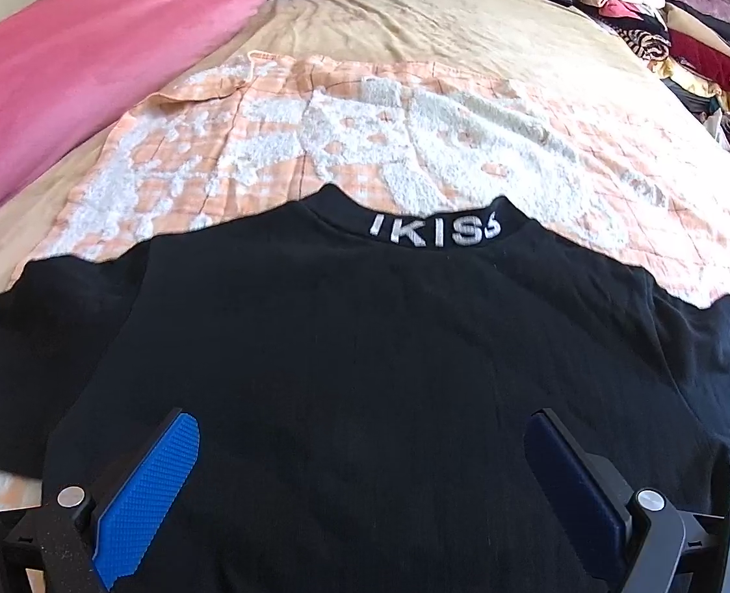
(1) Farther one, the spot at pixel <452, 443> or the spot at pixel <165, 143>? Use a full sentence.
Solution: From the camera's viewpoint, the farther of the spot at pixel <452, 443> and the spot at pixel <165, 143> is the spot at pixel <165, 143>.
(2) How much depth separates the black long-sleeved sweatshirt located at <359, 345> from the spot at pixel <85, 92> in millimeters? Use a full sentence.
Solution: In this image, the spot at pixel <85, 92> is behind the black long-sleeved sweatshirt located at <359, 345> by roughly 129 mm.
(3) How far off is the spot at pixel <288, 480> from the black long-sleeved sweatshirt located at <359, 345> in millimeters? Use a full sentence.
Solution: The black long-sleeved sweatshirt located at <359, 345> and the spot at pixel <288, 480> sit about 81 mm from each other.
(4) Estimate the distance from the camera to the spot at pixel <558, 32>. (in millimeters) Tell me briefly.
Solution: The spot at pixel <558, 32> sits 763 mm from the camera.
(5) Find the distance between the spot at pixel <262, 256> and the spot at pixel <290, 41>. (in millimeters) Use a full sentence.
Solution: Going straight from the spot at pixel <262, 256> to the spot at pixel <290, 41> covers 492 mm.
